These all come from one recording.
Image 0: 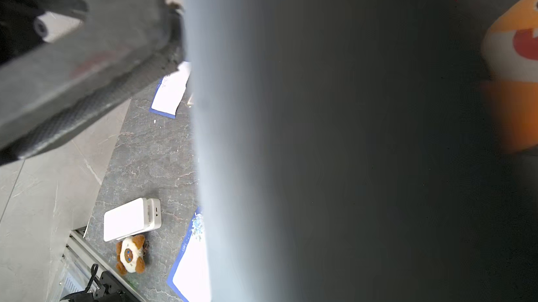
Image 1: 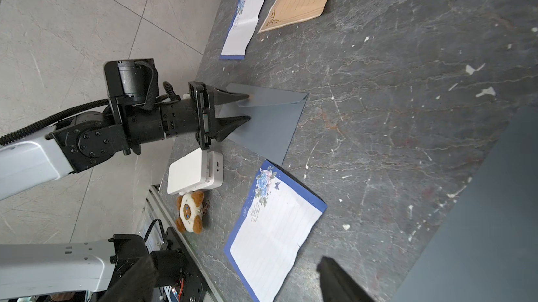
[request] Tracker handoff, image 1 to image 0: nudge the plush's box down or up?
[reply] Down.
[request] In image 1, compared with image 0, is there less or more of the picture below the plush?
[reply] More.
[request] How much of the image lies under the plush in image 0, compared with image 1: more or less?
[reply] Less.
